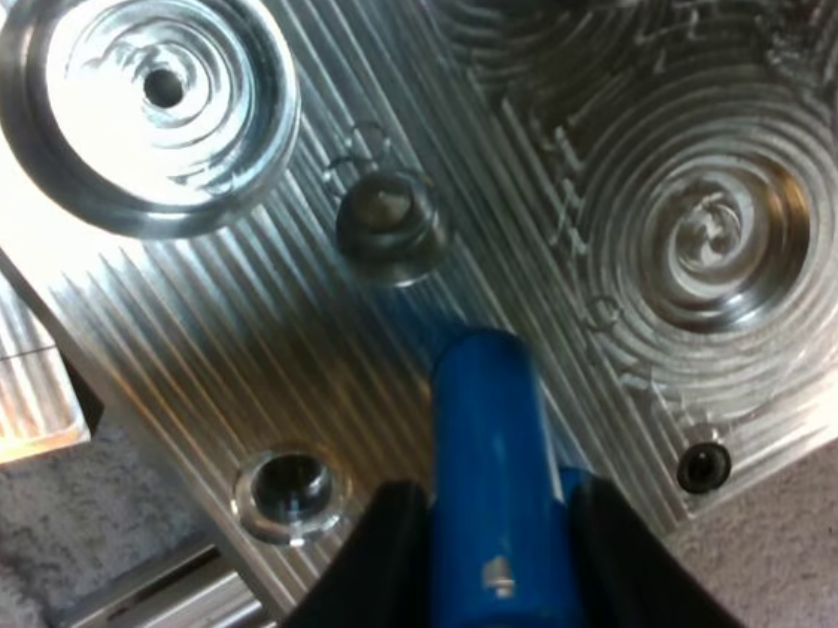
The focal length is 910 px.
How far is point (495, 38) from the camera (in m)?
0.14
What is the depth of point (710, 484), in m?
0.17
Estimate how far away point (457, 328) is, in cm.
14.8
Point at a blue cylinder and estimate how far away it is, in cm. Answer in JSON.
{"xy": [501, 572], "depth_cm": 9.0}
